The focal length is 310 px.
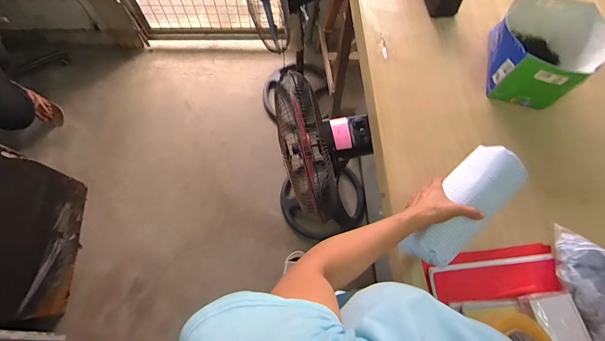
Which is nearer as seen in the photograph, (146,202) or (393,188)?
(393,188)

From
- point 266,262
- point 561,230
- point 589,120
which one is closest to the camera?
point 561,230

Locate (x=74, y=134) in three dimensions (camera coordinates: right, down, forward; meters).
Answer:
(-1.292, -0.207, 1.743)

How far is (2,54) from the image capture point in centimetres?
130.8

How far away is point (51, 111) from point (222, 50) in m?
1.04

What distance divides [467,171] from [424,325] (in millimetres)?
401

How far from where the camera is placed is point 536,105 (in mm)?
815

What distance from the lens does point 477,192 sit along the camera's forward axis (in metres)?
0.54

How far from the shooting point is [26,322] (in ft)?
4.04

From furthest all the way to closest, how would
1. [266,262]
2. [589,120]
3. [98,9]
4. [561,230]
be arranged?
1. [98,9]
2. [266,262]
3. [589,120]
4. [561,230]

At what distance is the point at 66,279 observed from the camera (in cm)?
143.3

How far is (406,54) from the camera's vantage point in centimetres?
84.2

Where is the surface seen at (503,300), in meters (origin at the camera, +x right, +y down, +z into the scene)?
(0.422, 0.272, 0.644)

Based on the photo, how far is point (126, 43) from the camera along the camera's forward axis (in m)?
2.00

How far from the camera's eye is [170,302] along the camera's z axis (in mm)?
1505

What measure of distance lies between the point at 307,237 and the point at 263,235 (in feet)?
0.75

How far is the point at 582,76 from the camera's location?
2.302 feet

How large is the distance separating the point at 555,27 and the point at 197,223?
157.8 centimetres

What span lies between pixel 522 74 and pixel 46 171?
69.95 inches

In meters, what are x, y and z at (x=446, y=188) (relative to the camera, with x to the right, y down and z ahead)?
(0.280, 0.035, 0.597)

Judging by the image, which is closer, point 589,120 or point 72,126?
point 589,120

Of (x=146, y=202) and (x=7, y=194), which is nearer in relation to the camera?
(x=7, y=194)

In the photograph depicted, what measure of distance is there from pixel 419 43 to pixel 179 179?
4.398ft
